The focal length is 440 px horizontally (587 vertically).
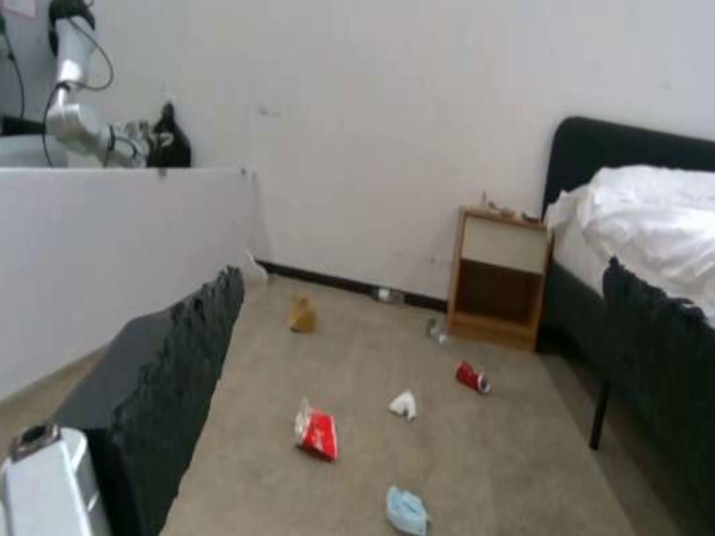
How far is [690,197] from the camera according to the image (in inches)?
64.34

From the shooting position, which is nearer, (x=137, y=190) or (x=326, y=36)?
(x=137, y=190)

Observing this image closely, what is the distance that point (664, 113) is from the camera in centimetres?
199.1

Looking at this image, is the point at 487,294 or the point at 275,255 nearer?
the point at 487,294

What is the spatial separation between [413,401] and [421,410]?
4.7 cm

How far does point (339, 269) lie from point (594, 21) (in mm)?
1541

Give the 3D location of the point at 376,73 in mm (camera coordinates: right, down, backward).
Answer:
(101, -738, -2226)

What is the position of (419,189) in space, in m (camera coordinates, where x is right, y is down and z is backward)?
(0.321, -0.305, -2.245)

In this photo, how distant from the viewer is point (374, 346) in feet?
5.68

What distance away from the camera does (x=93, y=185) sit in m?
1.25

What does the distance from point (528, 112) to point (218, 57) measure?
160.8 cm

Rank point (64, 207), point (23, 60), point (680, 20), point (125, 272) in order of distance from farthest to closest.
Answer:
point (680, 20)
point (23, 60)
point (125, 272)
point (64, 207)

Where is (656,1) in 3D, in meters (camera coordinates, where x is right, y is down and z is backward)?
(1.390, -0.931, -1.947)

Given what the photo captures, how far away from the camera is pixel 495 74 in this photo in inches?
83.30

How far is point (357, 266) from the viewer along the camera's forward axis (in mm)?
2343

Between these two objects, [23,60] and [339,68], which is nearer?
[23,60]

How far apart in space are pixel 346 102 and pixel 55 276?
1.47 m

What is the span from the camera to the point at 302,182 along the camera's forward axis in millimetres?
2354

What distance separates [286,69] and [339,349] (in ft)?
4.05

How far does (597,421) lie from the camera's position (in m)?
1.25

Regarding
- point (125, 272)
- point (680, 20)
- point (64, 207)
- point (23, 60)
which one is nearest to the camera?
point (64, 207)

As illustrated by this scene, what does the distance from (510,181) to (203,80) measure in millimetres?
1656

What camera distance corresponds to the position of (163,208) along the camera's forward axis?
1.59 meters
